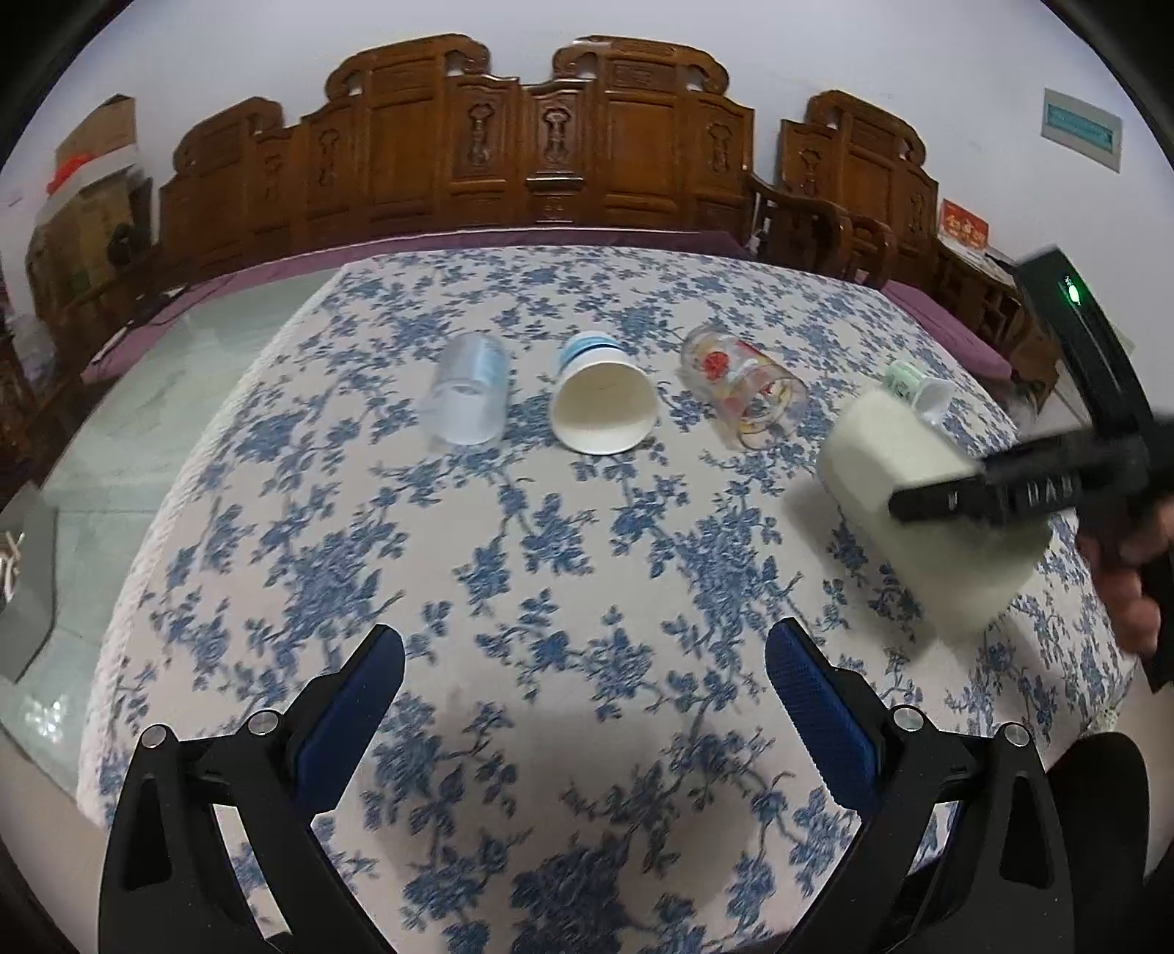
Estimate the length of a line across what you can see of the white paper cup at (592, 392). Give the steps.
Actual span ~ 6.9 cm
Edges: (555, 385), (658, 405)
Apparent span = sqrt((658 - 555)**2 + (405 - 385)**2) = 105 px
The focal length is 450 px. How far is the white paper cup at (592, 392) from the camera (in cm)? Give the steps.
Distance = focal length * actual span / apparent span = 450 * 6.9 / 105 = 29.6 cm
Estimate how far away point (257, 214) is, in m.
0.96
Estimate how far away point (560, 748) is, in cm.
18.0
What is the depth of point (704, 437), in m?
0.33
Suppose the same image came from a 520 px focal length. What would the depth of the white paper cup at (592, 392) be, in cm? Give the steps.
Distance = focal length * actual span / apparent span = 520 * 6.9 / 105 = 34.2 cm
